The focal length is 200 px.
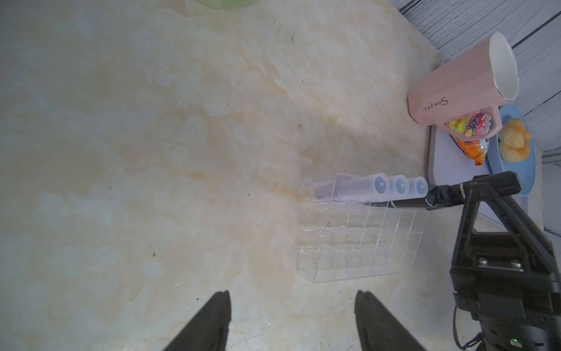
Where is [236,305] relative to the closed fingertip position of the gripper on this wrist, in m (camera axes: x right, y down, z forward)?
(-0.049, 0.057, 0.094)

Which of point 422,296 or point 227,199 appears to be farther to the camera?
point 422,296

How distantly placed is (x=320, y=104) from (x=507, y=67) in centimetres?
25.3

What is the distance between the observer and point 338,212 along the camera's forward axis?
0.819ft

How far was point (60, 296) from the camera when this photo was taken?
140 mm

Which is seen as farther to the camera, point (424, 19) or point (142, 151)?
point (424, 19)

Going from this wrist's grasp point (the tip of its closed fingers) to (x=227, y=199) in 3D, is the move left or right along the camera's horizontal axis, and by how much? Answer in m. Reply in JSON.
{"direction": "left", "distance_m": 0.059}

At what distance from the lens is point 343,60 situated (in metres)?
0.279

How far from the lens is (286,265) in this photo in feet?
0.705

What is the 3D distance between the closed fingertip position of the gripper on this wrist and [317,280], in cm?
14.8

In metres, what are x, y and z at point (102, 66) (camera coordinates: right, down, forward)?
(-0.152, -0.092, 0.162)

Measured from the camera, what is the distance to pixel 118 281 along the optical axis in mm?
154

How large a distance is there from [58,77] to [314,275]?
0.281m

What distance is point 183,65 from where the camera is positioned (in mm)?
189

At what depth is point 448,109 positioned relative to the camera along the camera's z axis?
28.1cm

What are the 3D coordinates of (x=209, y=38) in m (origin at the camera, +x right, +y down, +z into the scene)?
(-0.080, -0.142, 0.201)

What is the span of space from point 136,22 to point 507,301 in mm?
390

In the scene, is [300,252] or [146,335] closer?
[146,335]

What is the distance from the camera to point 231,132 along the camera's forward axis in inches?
7.96

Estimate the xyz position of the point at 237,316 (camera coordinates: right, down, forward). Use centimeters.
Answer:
(-4.8, 11.7, 18.9)

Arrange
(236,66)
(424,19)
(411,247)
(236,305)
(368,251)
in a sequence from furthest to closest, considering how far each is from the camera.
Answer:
(424,19) → (411,247) → (368,251) → (236,66) → (236,305)

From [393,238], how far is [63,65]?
389 millimetres

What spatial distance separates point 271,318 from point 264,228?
0.086 metres

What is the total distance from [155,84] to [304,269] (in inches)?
8.93

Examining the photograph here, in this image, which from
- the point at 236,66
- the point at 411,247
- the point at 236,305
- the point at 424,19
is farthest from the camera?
the point at 424,19

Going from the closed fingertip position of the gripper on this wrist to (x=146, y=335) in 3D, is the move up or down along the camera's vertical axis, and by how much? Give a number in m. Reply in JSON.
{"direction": "down", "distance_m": 0.063}

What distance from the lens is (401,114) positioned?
0.323m
